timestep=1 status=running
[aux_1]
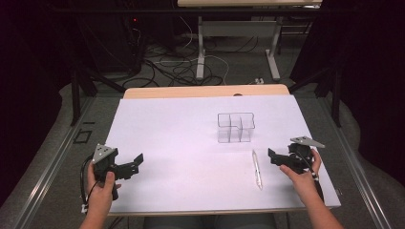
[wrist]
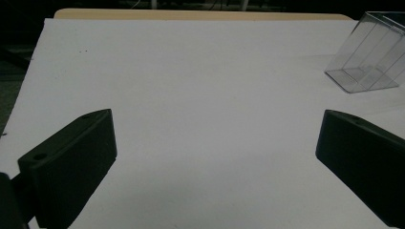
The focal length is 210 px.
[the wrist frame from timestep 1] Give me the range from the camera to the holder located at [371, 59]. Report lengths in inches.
12.5 inches.
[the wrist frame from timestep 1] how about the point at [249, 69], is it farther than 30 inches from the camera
No.
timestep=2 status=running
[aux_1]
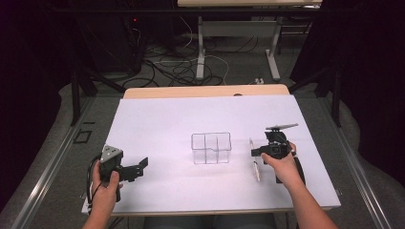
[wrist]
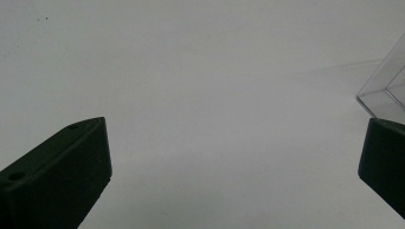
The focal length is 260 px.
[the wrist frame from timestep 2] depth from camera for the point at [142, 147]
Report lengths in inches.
7.6 inches.
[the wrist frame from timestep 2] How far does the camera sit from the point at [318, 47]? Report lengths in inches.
11.8 inches.
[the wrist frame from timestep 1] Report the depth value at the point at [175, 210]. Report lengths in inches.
6.8 inches.
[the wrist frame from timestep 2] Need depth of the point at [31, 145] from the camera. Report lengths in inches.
7.3 inches.
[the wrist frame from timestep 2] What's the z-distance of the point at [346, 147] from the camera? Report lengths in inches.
8.2 inches.
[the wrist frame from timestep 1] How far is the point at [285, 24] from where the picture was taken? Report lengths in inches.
18.6 inches.
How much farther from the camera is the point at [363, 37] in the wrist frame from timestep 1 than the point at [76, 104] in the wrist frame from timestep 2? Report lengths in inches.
3.9 inches.
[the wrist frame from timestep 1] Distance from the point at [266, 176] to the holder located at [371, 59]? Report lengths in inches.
10.6 inches.
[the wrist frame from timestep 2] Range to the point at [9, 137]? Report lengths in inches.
7.4 inches.
